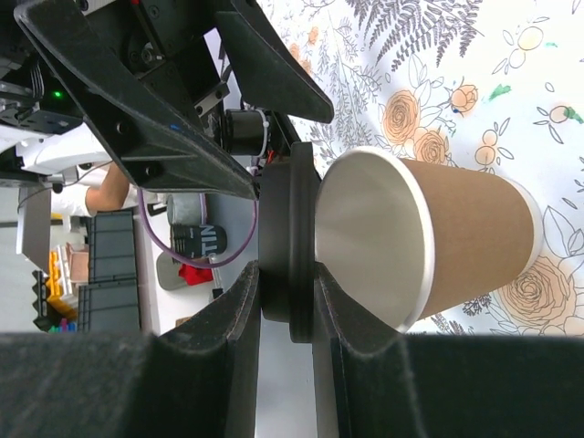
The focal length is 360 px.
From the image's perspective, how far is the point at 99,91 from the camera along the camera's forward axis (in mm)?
158

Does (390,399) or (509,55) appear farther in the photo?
(509,55)

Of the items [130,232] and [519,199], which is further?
[130,232]

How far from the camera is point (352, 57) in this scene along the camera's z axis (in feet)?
1.044

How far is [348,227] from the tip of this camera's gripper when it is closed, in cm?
5.7

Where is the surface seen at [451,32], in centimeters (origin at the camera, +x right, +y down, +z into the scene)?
(9.9, -11.9, 22.2)

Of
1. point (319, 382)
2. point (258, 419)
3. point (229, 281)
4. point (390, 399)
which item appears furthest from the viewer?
point (229, 281)

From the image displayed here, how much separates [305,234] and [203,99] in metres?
0.158

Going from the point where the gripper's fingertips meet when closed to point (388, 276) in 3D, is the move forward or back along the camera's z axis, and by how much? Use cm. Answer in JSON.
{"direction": "forward", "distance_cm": 3.2}

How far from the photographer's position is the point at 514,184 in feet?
0.620

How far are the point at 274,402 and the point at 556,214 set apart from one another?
50.5 centimetres

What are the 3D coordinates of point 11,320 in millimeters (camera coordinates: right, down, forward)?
(-1746, 607, 2202)

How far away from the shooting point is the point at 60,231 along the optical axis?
8.756 feet

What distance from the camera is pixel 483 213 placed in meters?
0.156

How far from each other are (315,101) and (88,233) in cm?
277.7

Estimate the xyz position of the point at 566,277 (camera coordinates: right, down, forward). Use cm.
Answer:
(13.2, 2.6, 17.0)

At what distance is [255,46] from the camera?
0.676ft

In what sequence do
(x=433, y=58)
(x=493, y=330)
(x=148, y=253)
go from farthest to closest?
(x=148, y=253) > (x=433, y=58) > (x=493, y=330)

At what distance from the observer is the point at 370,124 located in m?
0.302

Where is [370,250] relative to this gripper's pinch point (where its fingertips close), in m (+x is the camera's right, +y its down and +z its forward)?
(0.043, -0.005, 0.041)

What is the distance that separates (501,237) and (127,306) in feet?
8.204

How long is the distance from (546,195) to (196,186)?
0.592ft

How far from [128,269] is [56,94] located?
2.430 meters

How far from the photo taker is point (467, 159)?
0.217m

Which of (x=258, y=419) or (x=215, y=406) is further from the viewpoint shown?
(x=258, y=419)

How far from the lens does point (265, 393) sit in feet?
1.941

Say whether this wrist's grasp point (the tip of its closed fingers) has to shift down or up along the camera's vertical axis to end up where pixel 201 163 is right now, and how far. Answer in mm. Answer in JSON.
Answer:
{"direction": "up", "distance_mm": 49}
